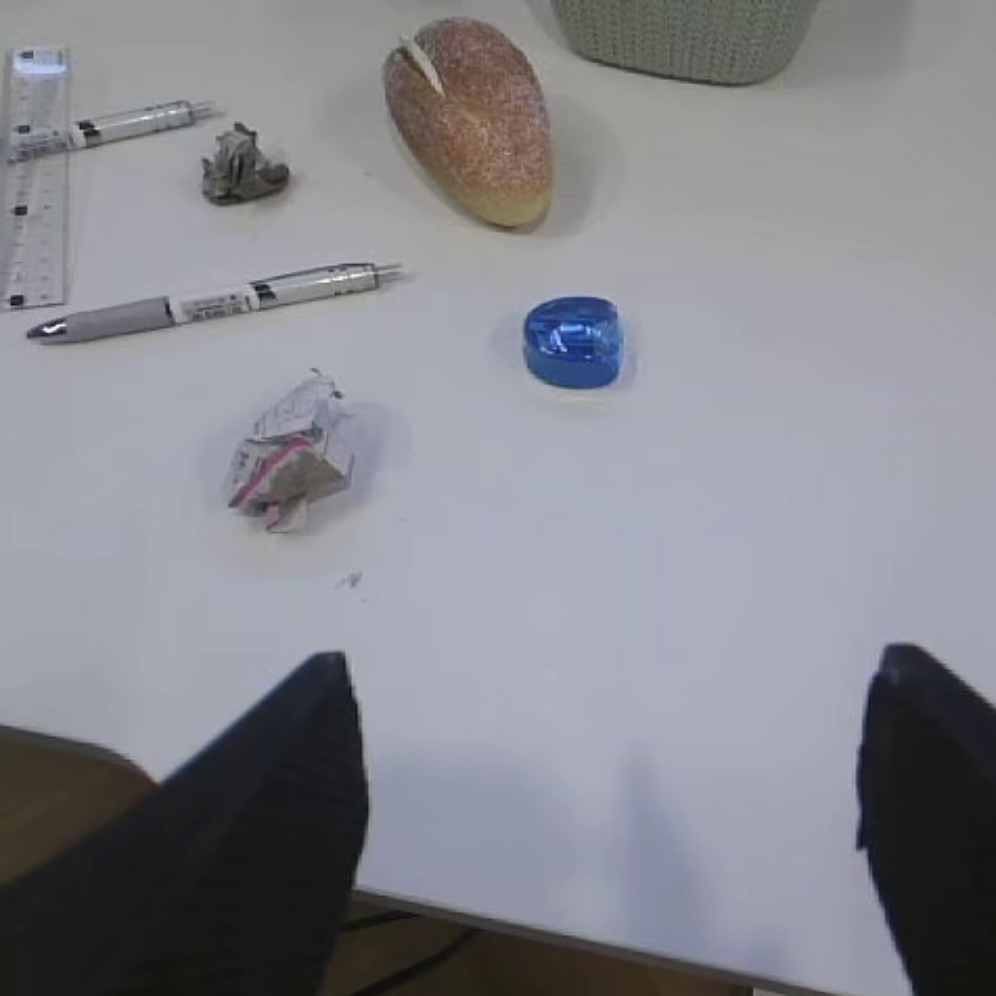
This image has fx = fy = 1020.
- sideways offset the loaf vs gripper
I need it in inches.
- Left by 2.2 in.
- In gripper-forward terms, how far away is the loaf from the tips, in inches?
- 14.5 in.
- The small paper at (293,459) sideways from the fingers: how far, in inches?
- Left by 4.1 in.
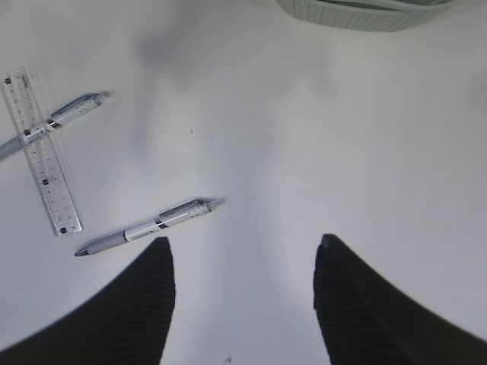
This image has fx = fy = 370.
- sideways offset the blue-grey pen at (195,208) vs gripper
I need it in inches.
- Left by 1.5 in.
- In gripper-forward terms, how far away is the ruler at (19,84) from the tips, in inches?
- 10.8 in.
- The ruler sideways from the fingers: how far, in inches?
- Left by 8.3 in.
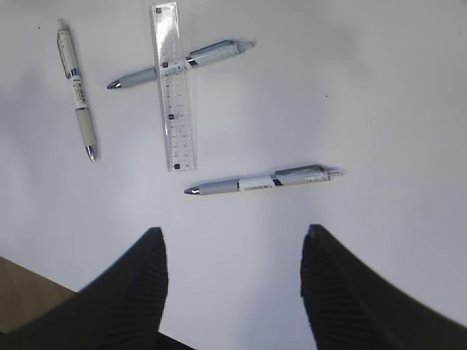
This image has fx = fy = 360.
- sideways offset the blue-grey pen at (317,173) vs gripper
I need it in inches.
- Right by 3.2 in.
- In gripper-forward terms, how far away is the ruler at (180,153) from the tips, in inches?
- 9.0 in.
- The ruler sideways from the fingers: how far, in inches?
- Left by 1.8 in.
